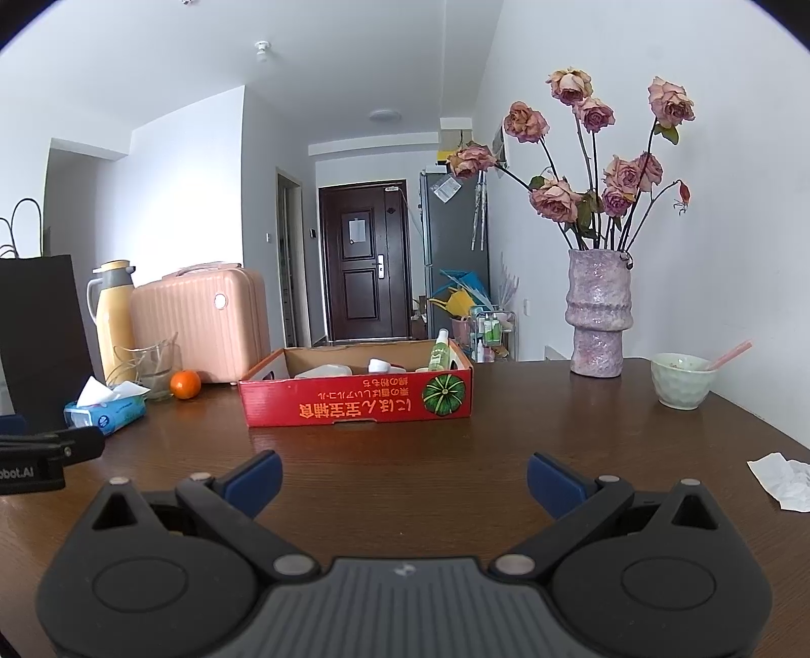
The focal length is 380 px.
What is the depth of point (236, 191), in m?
2.569
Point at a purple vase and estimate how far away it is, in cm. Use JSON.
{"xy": [597, 314], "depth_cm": 61.1}
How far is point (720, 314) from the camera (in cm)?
48.9
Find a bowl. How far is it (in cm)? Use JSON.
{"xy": [682, 387], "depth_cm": 44.6}
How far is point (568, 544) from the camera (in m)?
0.060
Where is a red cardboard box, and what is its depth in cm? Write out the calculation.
Location: (274, 398)
Edges: (239, 388), (471, 378)
Size in pixels = sqrt((471 - 239)**2 + (388 - 378)**2) = 232 px
True size ~ 32.1 cm
Depth = focal length * true size / size in pixels = 380 * 32.1 / 232 = 52.6 cm
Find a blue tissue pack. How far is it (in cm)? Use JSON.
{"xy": [108, 416], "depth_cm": 46.1}
